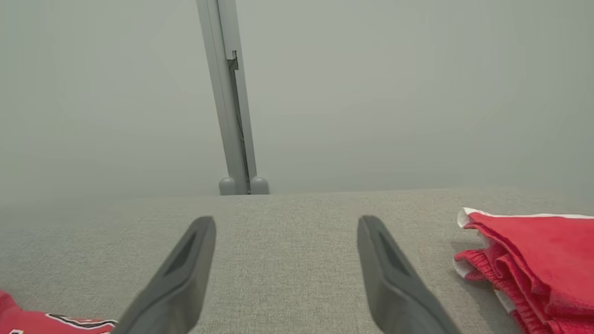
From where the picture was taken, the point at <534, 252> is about 8.8 in away.
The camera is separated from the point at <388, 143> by 28.9 in.
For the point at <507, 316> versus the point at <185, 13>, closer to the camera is the point at <507, 316>.
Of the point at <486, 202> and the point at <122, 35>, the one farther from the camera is the point at <122, 35>.
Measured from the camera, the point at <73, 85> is 28.3 in away.
